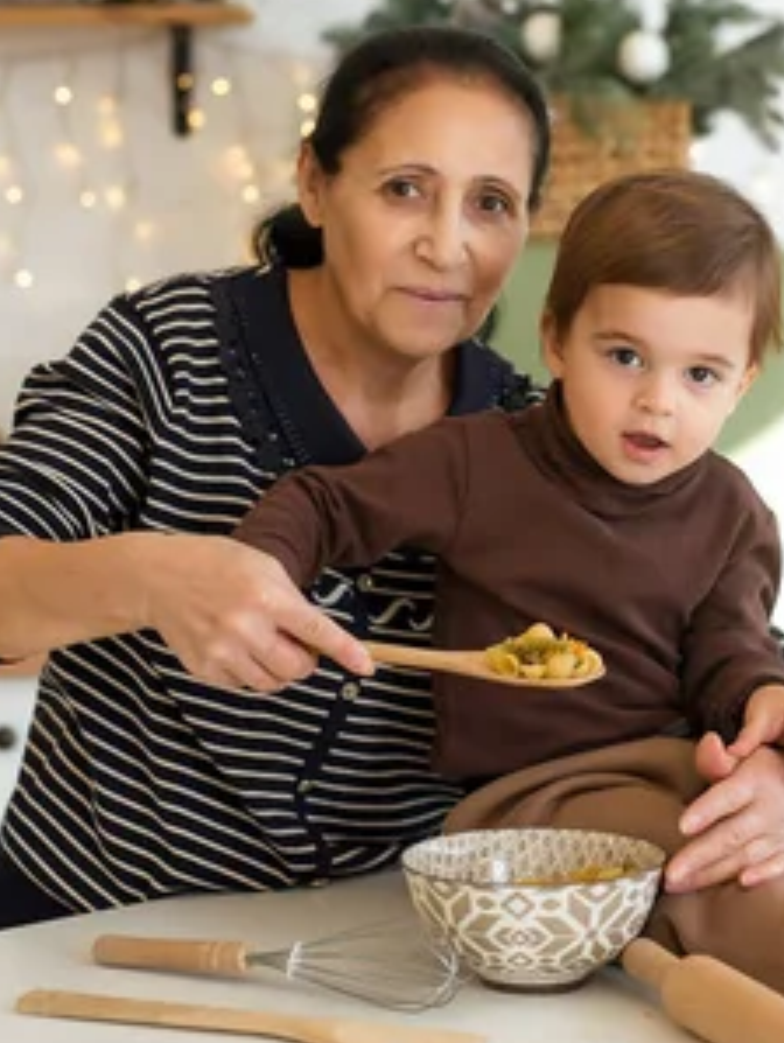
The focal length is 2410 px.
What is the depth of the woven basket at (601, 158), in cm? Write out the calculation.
Edge pixels: (548, 163), (689, 163)
Real size across the view ≈ 19.6 cm
Size in pixels = 689 - 548 = 141 px
Depth = focal length * real size / size in pixels = 2410 * 19.6 / 141 = 335.0 cm
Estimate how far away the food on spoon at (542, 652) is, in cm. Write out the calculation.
Edge pixels: (482, 653), (601, 658)
Real size across the view ≈ 7.5 cm
Size in pixels = sqrt((601 - 482)^2 + (658 - 653)^2) = 119 px
Depth = focal length * real size / size in pixels = 2410 * 7.5 / 119 = 151.9 cm
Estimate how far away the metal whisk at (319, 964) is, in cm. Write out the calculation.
Edge pixels: (92, 960), (458, 962)
Real size across the view ≈ 21.3 cm
Size in pixels = sqrt((458 - 92)^2 + (962 - 960)^2) = 366 px
Depth = focal length * real size / size in pixels = 2410 * 21.3 / 366 = 140.3 cm
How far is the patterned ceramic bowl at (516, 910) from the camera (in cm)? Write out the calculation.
Edge pixels: (403, 877), (661, 877)
Real size across the view ≈ 14.3 cm
Size in pixels = 661 - 403 = 258 px
Depth = focal length * real size / size in pixels = 2410 * 14.3 / 258 = 133.6 cm
